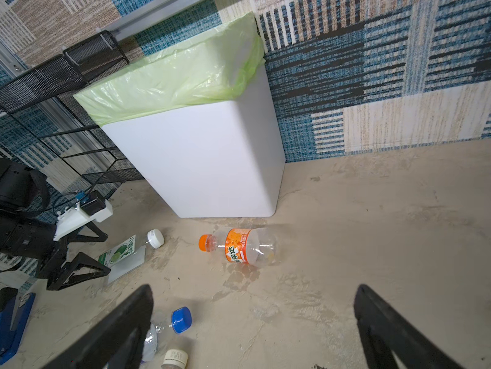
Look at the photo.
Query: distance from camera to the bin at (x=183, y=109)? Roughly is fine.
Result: 0.31 m.
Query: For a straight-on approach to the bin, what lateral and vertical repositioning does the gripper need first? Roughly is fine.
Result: Left by 0.10 m / up by 0.04 m.
